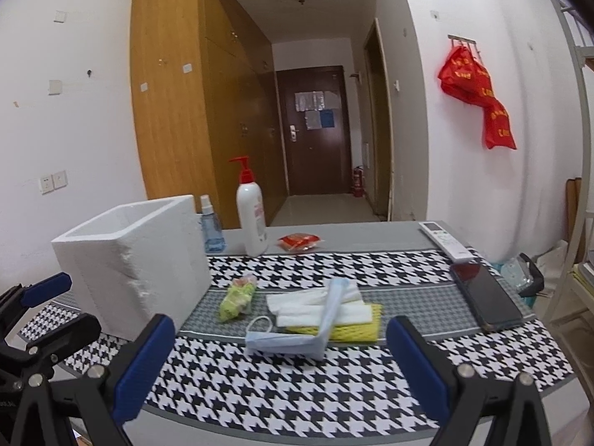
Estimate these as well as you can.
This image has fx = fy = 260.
- Suppose the pump bottle at x=251, y=218 were placed in the folded blue face mask's spot. Would it appear larger in the camera image than it does now?
- Yes
- Where would you grab the remote, its right or left side, to pull it in toward the middle of the image?
- Left
- A person faces the camera. To push the pump bottle at x=251, y=218 toward the phone, which way should they slide it, their right or left?
- Left
- Listing the folded blue face mask and the phone by position from left to right, someone accidentally reversed the order. Which ended up first, the phone or the folded blue face mask?
- The phone
- Which of the folded blue face mask or the red packet at x=299, y=242 would a ball rolled straight from the camera at constant speed take longer to hit, if aimed at each in turn?
- The red packet
- If the remote got shoved away from the small blue spray bottle at x=210, y=230, would it move to the right from the camera's view?
- Yes
